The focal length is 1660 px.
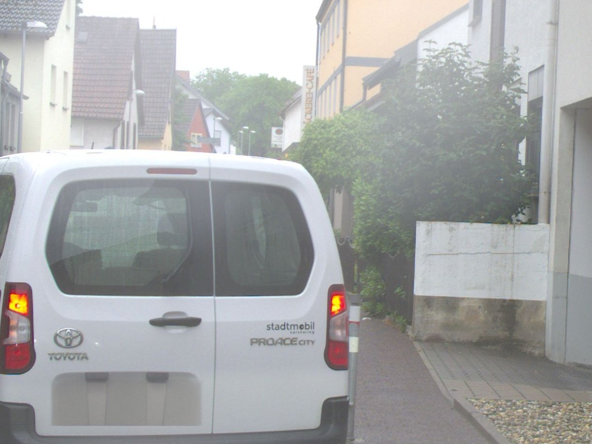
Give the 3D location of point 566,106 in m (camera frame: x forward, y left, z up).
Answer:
(18.71, -3.06, 1.31)

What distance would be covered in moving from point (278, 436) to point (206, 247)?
926 millimetres

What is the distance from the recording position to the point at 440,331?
1863 centimetres

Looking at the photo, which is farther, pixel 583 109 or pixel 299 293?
pixel 583 109

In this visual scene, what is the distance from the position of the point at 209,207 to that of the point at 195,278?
325 mm

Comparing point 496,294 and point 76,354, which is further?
point 496,294

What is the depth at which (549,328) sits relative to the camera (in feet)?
61.0

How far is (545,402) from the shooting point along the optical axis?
43.9 feet

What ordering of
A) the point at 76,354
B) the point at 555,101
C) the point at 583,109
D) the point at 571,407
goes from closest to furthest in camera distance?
the point at 76,354 → the point at 571,407 → the point at 583,109 → the point at 555,101

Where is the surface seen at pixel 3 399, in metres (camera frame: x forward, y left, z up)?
(7.45, 1.31, -0.79)

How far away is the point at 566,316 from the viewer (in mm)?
18300

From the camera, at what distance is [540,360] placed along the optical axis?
60.4 ft

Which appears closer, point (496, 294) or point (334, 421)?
point (334, 421)

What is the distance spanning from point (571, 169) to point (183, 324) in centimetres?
1136

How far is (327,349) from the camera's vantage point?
771cm

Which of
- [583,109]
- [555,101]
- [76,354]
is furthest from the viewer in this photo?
[555,101]

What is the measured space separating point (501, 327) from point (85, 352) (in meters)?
11.7

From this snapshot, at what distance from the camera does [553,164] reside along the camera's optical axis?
18594 mm

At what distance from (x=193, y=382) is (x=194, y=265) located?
1.72 ft

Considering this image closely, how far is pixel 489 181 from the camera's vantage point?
18905 mm

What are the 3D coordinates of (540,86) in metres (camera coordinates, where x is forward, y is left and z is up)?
(21.57, -3.19, 1.76)

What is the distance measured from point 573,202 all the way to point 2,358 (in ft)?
38.7

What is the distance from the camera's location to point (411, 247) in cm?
2145
